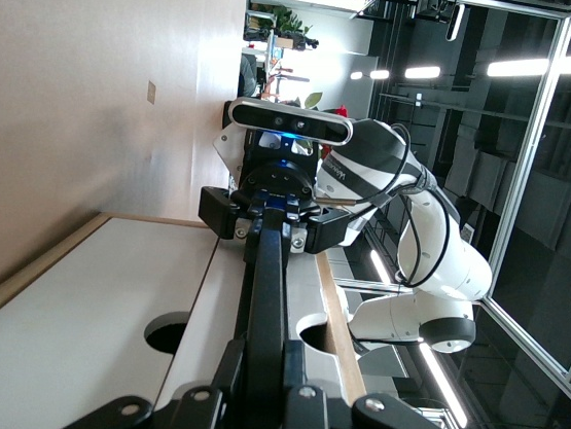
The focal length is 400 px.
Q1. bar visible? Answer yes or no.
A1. yes

